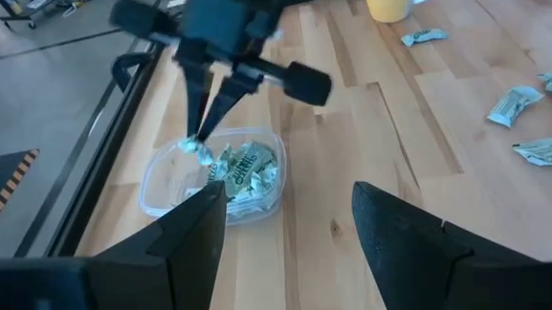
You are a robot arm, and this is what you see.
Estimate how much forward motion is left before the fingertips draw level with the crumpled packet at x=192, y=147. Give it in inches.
6.3 inches
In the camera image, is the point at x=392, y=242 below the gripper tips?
yes
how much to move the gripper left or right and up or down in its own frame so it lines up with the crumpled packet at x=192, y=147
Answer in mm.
72 millimetres left, 44 millimetres down
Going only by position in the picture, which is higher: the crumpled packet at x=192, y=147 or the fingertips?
the crumpled packet at x=192, y=147
